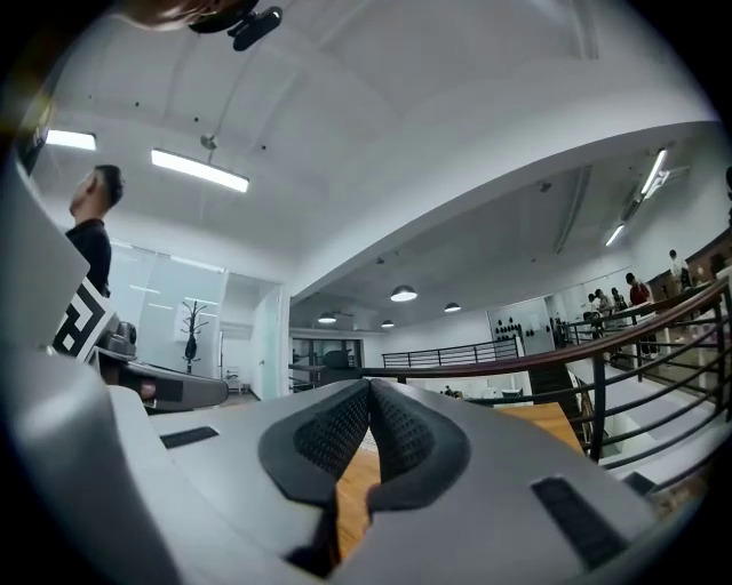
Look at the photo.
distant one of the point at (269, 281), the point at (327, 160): The point at (269, 281).
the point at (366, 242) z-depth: 2.0 meters.
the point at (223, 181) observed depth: 1.5 meters.
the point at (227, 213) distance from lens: 2.8 meters.
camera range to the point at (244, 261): 2.8 meters.
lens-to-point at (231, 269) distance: 2.6 meters.
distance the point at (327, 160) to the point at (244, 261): 2.3 meters.
